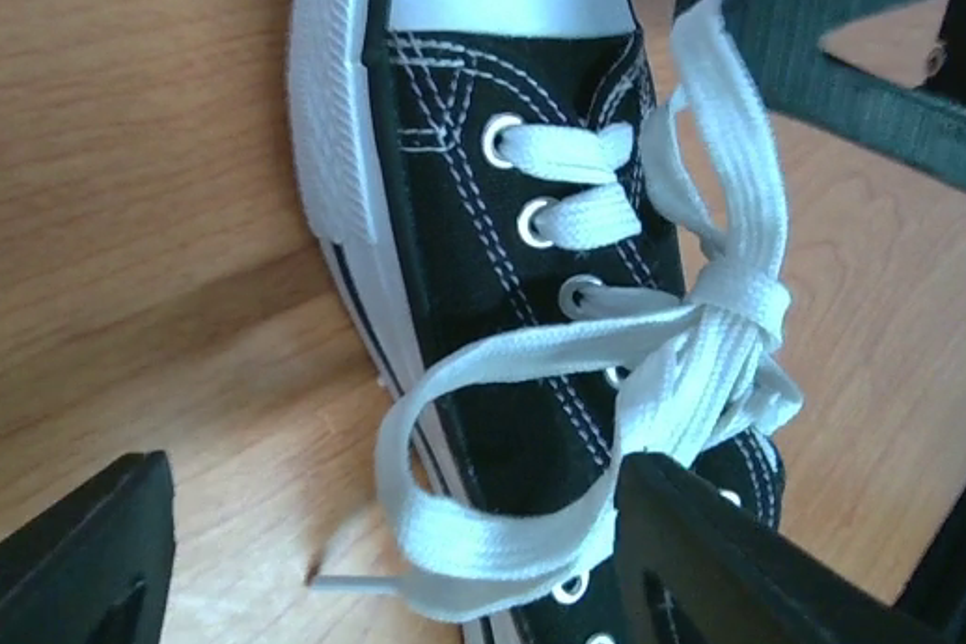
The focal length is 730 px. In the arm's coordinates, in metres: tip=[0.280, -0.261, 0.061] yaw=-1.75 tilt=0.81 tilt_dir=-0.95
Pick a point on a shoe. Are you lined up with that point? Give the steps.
Shoe: at (495, 183)
Spot straight below the gripper: (238, 444)
Offset right in the picture ~ 0.030 m
Offset up in the picture ~ 0.046 m
Picture right, in the arm's axes = (cos(yaw), sin(yaw)) = (cos(-1.75), sin(-1.75)) = (-0.178, -0.984)
Picture up, in the arm's axes = (-sin(yaw), cos(yaw)) = (0.984, -0.178)
Move = offset right * picture right + offset up * picture up = 0.030 * (-0.178, -0.984) + 0.046 * (0.984, -0.178) = (0.040, -0.038) m
New position = tip + move = (0.280, -0.261) + (0.040, -0.038) = (0.320, -0.299) m
Distance to move = sqrt(0.040**2 + (-0.038)**2) = 0.055 m
Lined up (within 0.02 m)? 0.055 >= 0.02, so no
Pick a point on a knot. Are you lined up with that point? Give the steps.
Knot: at (730, 286)
Spot straight below the gripper: (238, 444)
Offset right in the picture ~ 0.065 m
Offset up in the picture ~ 0.028 m
Picture right, in the arm's axes = (cos(yaw), sin(yaw)) = (cos(-1.75), sin(-1.75)) = (-0.178, -0.984)
Picture up, in the arm's axes = (-sin(yaw), cos(yaw)) = (0.984, -0.178)
Move = offset right * picture right + offset up * picture up = 0.065 * (-0.178, -0.984) + 0.028 * (0.984, -0.178) = (0.016, -0.069) m
New position = tip + move = (0.280, -0.261) + (0.016, -0.069) = (0.296, -0.330) m
Distance to move = sqrt(0.016**2 + (-0.069)**2) = 0.071 m
Lined up (within 0.02 m)? 0.071 >= 0.02, so no
